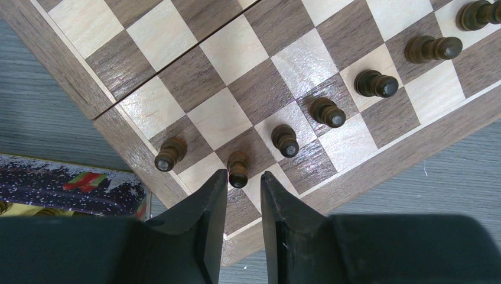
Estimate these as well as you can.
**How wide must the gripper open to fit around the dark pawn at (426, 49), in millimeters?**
11 mm

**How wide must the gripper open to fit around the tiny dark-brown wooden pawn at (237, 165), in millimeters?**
12 mm

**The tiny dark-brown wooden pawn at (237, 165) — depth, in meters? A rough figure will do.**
0.16 m

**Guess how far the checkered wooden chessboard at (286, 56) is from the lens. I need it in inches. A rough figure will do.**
6 in

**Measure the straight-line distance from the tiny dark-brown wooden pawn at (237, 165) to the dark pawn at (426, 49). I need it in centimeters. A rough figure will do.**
12 cm

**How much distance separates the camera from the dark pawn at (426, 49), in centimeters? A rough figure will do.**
14 cm

